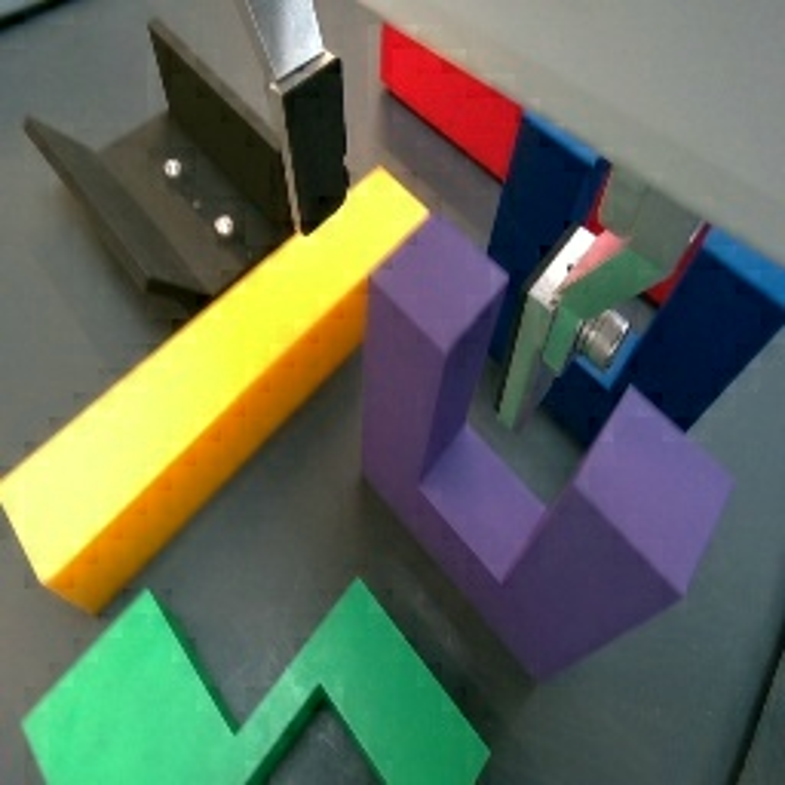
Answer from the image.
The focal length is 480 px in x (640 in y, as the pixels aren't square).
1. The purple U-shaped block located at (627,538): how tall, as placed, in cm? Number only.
10.0
